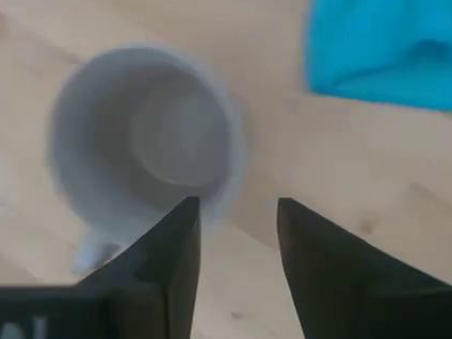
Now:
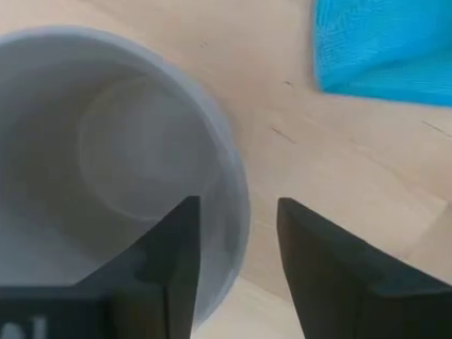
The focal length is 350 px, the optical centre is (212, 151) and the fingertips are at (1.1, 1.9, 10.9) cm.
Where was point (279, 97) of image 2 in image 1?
[280, 92]
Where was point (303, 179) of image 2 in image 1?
[296, 156]
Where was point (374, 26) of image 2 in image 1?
[347, 45]
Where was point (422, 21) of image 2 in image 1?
[381, 42]
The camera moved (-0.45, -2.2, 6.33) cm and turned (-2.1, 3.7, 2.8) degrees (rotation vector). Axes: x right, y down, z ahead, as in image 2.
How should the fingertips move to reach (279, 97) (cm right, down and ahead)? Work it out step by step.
In image 1: (280, 92)
Lens distortion: small
Corrected for the turn = (280, 92) rotated by (2.1, -3.7, -2.8) degrees = (254, 77)
Shift in x = 254 - 279 = -25 px
Pixels from centre = 254 - 212 = 42 px
Depth = (focal length · move right - pixels from centre · move ahead) / shift = (350 · (-0.45) - 42 · 6.33) / (-25) = (-157.5 - 265.86) / (-25) = -423.36 / (-25) = 16.9 cm
Right of the camera = (x - centre x) · depth / focal length = (279 - 212) · 16.9 / 350 = 3.2 cm
Down from the camera = (y - centre y) · depth / focal length = (97 - 151) · 16.9 / 350 = -2.6 cm
Offset = (right, down, depth) - fingertips = (3.2, -2.6, 16.9) - (1.1, 1.9, 10.9) = (2.1, -4.5, 6.0) cm
Between the fingers? no
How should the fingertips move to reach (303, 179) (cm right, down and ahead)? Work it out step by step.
In image 1: (296, 156)
Lens distortion: small
Corrected for the turn = (296, 156) rotated by (2.1, -3.7, -2.8) degrees = (272, 140)
Shift in y = 140 - 179 = -39 px
Pixels from centre = 140 - 151 = -11 px
Depth = (focal length · move down - pixels from centre · move ahead) / shift = (350 · (-2.2) - (-11) · 6.33) / (-39) = (-770 - (-69.63)) / (-39) = -700.37 / (-39) = 18.0 cm
Right of the camera = (x - centre x) · depth / focal length = (303 - 212) · 18.0 / 350 = 4.7 cm
Down from the camera = (y - centre y) · depth / focal length = (179 - 151) · 18.0 / 350 = 1.4 cm
Offset = (right, down, depth) - fingertips = (4.7, 1.4, 18.0) - (1.1, 1.9, 10.9) = (3.6, -0.5, 7.1) cm
Between the fingers? no
